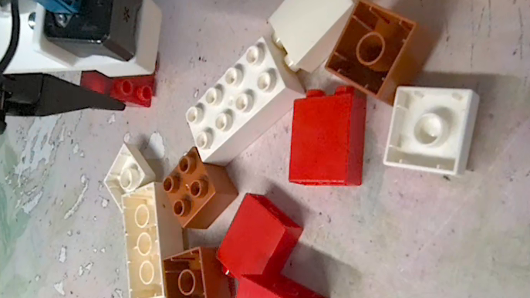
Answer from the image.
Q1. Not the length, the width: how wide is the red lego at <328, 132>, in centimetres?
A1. 3.4 centimetres

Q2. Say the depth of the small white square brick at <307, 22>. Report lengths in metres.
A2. 0.257 metres

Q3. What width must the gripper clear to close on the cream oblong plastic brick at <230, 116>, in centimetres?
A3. 3.8 centimetres

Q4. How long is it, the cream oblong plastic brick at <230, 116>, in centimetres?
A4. 6.5 centimetres

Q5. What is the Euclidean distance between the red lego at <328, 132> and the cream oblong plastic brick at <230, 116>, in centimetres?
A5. 6.0 centimetres

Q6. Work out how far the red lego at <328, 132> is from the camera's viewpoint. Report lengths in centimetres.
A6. 24.3 centimetres

